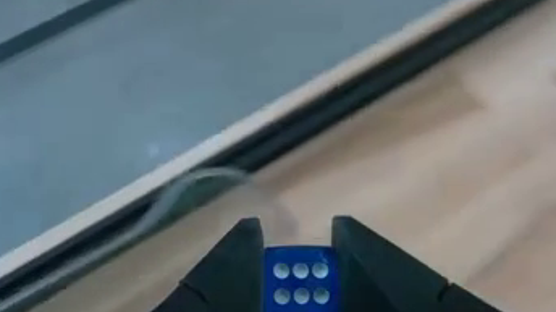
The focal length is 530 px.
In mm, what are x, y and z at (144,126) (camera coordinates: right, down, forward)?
(-355, -77, 1371)

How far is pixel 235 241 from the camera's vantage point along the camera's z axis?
0.301 ft

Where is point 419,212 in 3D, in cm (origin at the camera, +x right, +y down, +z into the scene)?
(9.2, 3.7, 34.7)

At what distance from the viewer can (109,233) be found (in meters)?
0.336

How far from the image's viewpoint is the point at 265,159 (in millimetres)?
363

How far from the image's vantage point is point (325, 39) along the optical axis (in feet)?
4.909

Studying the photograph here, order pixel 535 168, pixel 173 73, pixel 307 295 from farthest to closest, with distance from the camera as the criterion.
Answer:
pixel 173 73
pixel 535 168
pixel 307 295

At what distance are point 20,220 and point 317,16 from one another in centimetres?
98.0

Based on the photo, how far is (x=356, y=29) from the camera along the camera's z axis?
1.510 m

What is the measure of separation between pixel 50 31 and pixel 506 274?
154.0 cm

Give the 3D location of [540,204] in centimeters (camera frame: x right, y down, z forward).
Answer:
(17.0, 3.1, 34.7)

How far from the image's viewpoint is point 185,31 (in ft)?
4.998

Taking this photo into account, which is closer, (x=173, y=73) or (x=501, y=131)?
(x=501, y=131)

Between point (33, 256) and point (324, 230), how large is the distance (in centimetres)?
18.7

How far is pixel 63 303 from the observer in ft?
1.062

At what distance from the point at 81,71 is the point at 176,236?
126.3 centimetres

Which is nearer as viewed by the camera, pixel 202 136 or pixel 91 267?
pixel 91 267

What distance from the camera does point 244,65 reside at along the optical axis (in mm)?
1458

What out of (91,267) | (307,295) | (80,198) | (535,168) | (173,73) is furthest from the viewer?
(173,73)

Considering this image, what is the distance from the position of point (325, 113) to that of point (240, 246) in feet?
0.953

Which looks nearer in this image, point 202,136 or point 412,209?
point 412,209

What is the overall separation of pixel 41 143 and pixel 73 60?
0.913 ft

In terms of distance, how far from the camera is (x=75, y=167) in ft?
4.330
